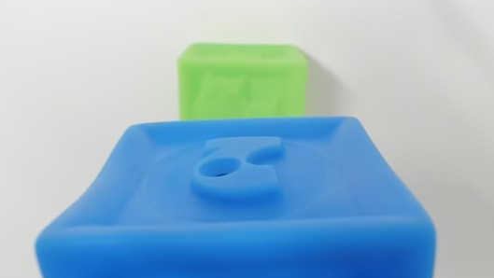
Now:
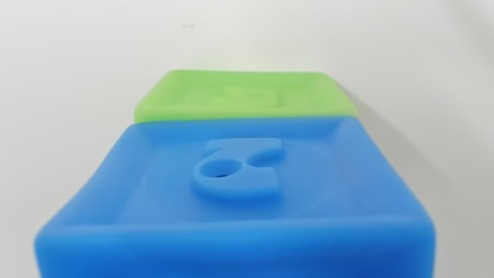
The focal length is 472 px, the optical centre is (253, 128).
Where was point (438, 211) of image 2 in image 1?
[373, 140]
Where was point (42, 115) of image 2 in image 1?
[107, 73]
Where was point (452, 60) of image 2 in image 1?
[378, 36]
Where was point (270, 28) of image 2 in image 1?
[258, 15]
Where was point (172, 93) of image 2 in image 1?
[196, 54]
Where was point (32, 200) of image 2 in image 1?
[98, 132]
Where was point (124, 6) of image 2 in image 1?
[163, 1]
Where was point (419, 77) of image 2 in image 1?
[357, 48]
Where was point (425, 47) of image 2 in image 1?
[360, 27]
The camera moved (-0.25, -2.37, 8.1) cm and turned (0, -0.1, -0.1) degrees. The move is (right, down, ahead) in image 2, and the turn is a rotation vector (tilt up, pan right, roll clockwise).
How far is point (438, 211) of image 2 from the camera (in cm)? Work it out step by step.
In image 1: (373, 140)
Lens distortion: small
With the camera's turn undone = (373, 140) rotated by (0, 0.1, 0.1) degrees = (374, 140)
Shift in y = 140 - 211 = -71 px
Pixels from centre = 140 - 128 = 12 px
Depth = (focal length × move down - pixels from centre × move ahead) / shift = (472 × (-2.37) - 12 × 8.1) / (-71) = (-1118.64 - 97.2) / (-71) = -1215.84 / (-71) = 17.1 cm
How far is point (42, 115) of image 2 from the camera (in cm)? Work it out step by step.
In image 1: (107, 73)
Lens distortion: small
With the camera's turn undone = (107, 73) rotated by (0, 0.1, 0.1) degrees = (108, 73)
Shift in x = 108 - 42 = 66 px
Pixels from centre = 108 - 253 = -145 px
Depth = (focal length × move right - pixels from centre × move ahead) / shift = (472 × (-0.25) - (-145) × 8.1) / 66 = (-118 - (-1174.5)) / 66 = 1056.5 / 66 = 16.0 cm
